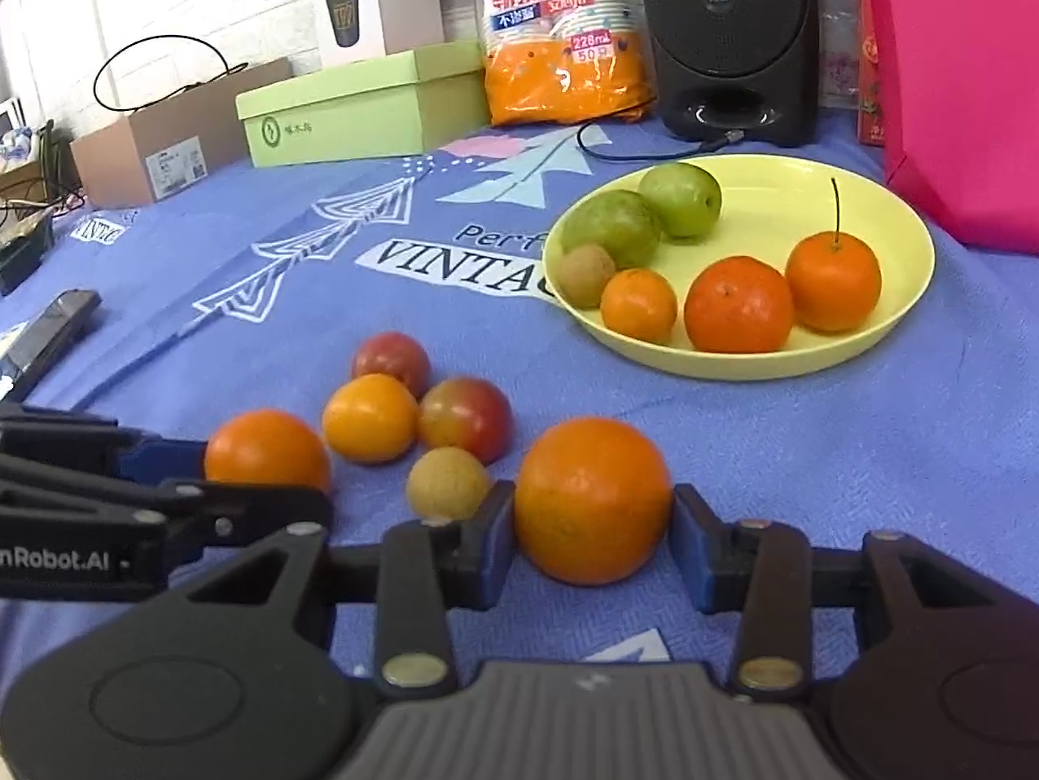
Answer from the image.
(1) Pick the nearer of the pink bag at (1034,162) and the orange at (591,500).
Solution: The orange.
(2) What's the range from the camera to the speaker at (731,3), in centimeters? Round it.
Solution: 36 centimeters.
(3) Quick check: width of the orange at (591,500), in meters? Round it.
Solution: 0.03 meters.
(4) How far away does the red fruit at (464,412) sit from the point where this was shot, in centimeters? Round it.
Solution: 19 centimeters.
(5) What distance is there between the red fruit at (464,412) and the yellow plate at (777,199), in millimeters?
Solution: 228 millimeters.
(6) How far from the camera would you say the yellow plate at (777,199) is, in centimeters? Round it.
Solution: 33 centimeters.
